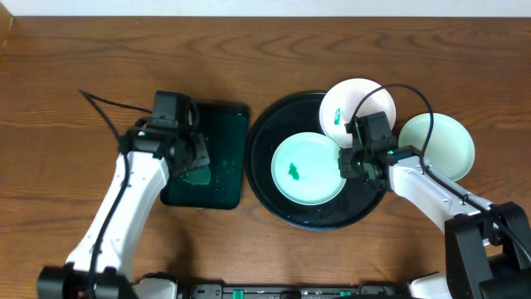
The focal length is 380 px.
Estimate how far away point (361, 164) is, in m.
0.773
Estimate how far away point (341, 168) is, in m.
0.821
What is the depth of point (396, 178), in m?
0.620
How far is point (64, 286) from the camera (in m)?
0.435
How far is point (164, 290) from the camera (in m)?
0.643
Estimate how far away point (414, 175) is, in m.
0.581
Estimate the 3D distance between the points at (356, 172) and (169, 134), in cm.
43.5
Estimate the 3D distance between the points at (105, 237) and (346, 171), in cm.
52.9
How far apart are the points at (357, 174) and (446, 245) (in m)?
0.363
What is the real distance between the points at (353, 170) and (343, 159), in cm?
3.4
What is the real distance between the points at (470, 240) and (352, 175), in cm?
38.9
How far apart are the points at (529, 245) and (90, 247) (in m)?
0.511
